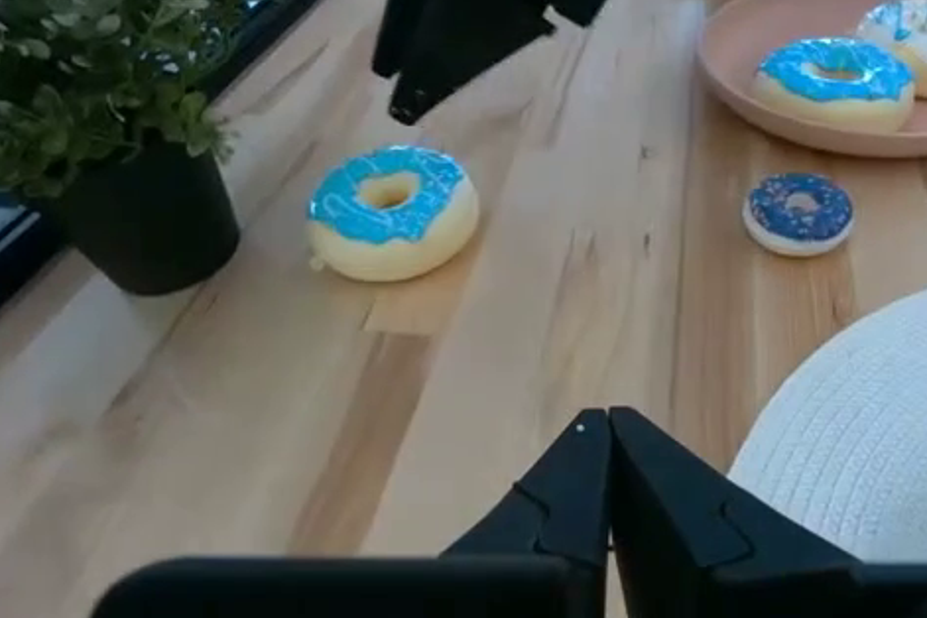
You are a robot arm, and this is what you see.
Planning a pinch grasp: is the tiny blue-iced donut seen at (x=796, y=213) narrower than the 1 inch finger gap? no
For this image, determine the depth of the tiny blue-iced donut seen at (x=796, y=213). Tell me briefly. Roughly 11.4 inches from the viewpoint.
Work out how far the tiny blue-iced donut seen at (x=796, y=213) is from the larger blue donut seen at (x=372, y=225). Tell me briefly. Roughly 7.5 inches.
